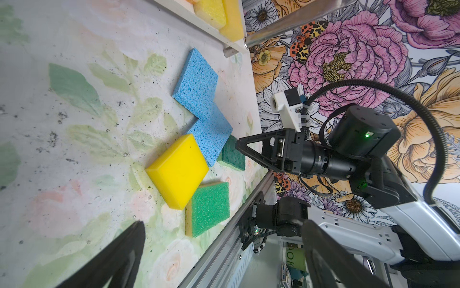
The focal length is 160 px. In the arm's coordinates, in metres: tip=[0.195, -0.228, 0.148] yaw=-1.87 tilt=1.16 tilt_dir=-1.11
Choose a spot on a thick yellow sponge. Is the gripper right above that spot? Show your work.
Thick yellow sponge: pixel (209, 11)
Spot straight below the gripper: (105, 208)
Error right in the image ≈ 0.072 m
Error up in the image ≈ 0.261 m
Image right, in the arm's axes = (cos(yaw), sin(yaw)) = (cos(-1.87), sin(-1.87)) = (-0.295, -0.956)
Image up, in the arm's axes = (-sin(yaw), cos(yaw)) = (0.956, -0.295)
Move = error right × image right + error up × image up = 0.072 × (-0.295, -0.956) + 0.261 × (0.956, -0.295) = (0.228, -0.146) m
Goal = tip + move = (0.195, -0.228) + (0.228, -0.146) = (0.423, -0.374) m
Length of the move = √(0.228² + (-0.146)²) = 0.271 m
Lined up (within 0.02 m)? 0.271 ≥ 0.02, so no
